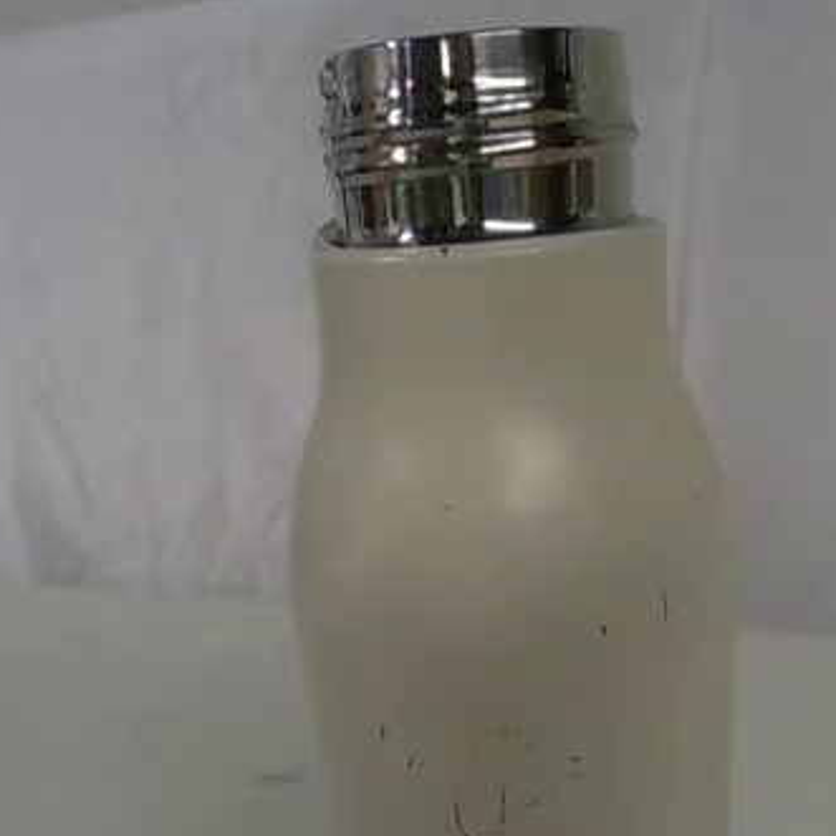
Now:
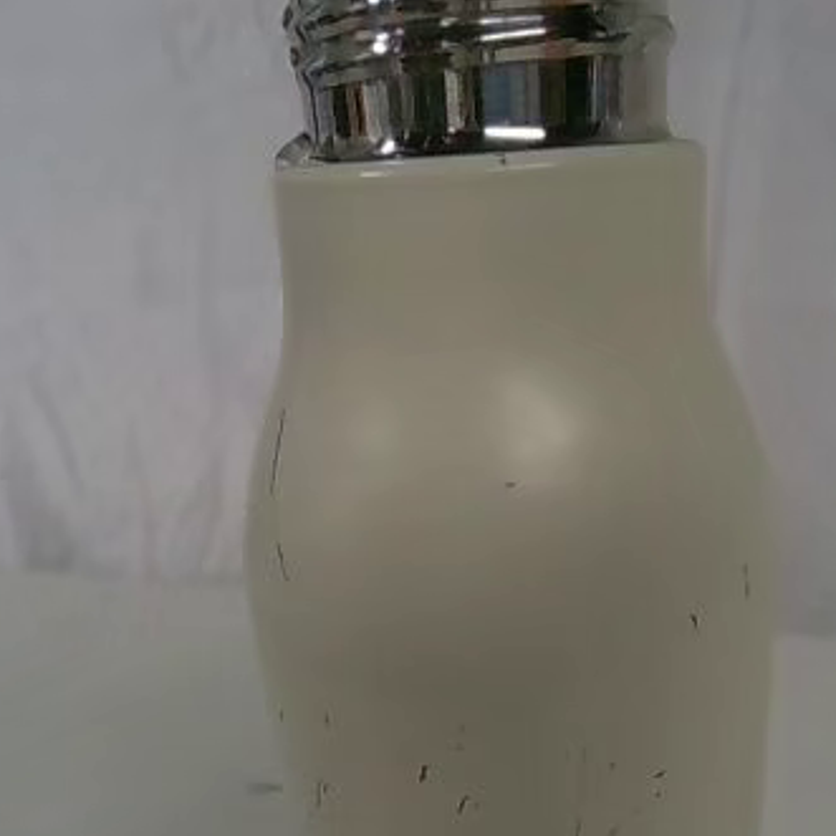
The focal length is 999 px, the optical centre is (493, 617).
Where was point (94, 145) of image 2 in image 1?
[101, 183]
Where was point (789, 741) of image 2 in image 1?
[759, 729]
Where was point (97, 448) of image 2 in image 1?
[106, 468]
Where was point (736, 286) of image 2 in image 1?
[705, 307]
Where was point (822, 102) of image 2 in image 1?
[780, 137]
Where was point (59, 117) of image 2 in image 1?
[67, 158]
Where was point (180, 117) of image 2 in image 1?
[182, 157]
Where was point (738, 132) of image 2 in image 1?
[704, 165]
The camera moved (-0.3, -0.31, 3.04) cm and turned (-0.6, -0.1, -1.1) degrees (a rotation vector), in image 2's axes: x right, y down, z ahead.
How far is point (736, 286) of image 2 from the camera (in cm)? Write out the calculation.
Match in image 1: (705, 307)
Lens distortion: small
Corrected for the turn = (705, 307) rotated by (0.6, 0.1, 1.1) degrees = (714, 300)
Parallax in x = 714 − 736 = -22 px
Pixels from centre = 714 − 493 = 221 px
Depth = (focal length × move right − pixels from centre × move ahead) ÷ parallax = (999 × (-0.3) − 221 × 3.04) ÷ (-22) = (-299.7 − 671.84) ÷ (-22) = -971.54 ÷ (-22) = 44.2 cm
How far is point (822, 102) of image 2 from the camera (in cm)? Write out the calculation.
Match in image 1: (780, 137)
Lens distortion: small
Corrected for the turn = (780, 137) rotated by (0.6, 0.1, 1.1) degrees = (793, 129)
Parallax in x = 793 − 822 = -29 px
Pixels from centre = 793 − 493 = 300 px
Depth = (focal length × move right − pixels from centre × move ahead) ÷ parallax = (999 × (-0.3) − 300 × 3.04) ÷ (-29) = (-299.7 − 912) ÷ (-29) = -1211.7 ÷ (-29) = 41.8 cm
